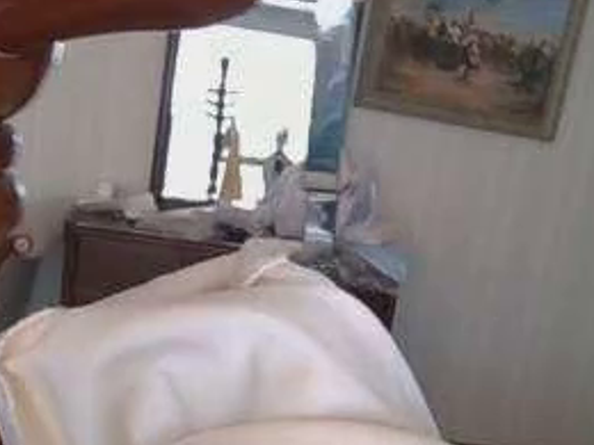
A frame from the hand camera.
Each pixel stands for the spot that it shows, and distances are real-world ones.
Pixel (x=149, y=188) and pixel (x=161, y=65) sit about 0.45 metres from each other.
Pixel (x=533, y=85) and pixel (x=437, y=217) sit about 0.62 metres from each other.
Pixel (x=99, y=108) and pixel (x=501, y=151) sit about 1.55 metres from each other.
